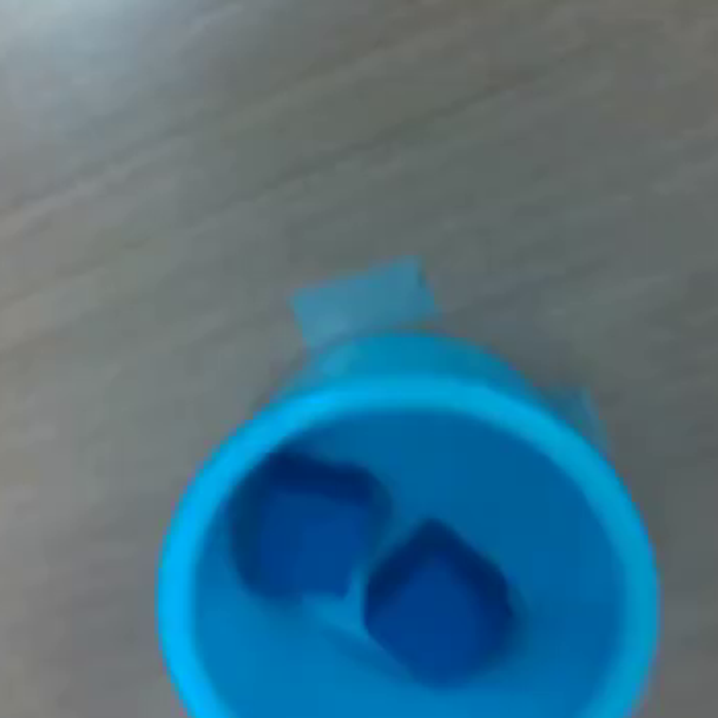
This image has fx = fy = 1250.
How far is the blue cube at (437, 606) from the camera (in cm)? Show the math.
Physical span ≈ 3.5 cm
Opposite edges: (387, 556), (491, 659)
Span in the image = √((491 − 387)² + (659 − 556)²) = 146 px
Depth = focal length × physical span / span in the image = 1250 × 3.5 / 146 = 30.0 cm
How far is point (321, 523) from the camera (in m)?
0.294
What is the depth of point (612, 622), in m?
0.257
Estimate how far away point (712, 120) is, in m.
0.294
